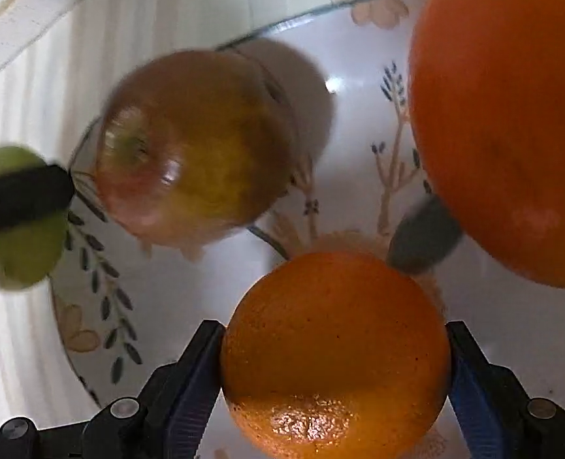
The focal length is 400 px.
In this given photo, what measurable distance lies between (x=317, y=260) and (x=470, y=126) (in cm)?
5.3

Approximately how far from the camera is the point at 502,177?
0.061 metres

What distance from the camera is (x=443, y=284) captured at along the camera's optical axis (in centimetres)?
12.3

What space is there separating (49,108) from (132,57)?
0.083 m

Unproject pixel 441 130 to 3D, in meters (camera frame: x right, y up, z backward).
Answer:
(0.030, 0.019, -0.072)

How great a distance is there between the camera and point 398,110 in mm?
130

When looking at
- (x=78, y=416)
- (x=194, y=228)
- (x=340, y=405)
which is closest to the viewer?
(x=340, y=405)

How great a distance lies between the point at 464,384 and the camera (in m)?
0.084

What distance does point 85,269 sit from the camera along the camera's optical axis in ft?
0.599

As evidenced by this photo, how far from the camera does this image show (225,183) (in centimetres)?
10.4

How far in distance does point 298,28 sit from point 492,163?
9.2 centimetres

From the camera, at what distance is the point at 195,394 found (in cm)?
8.7

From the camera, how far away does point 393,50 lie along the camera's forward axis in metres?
0.124

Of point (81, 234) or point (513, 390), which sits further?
point (81, 234)

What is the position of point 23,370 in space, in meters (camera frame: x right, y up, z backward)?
(-0.201, -0.106, -0.248)

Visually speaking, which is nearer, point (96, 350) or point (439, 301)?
point (439, 301)

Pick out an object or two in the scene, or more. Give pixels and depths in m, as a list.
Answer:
- small orange [335, 362]: 0.086 m
- green apple [12, 258]: 0.123 m
- red apple [198, 147]: 0.098 m
- large orange [560, 114]: 0.051 m
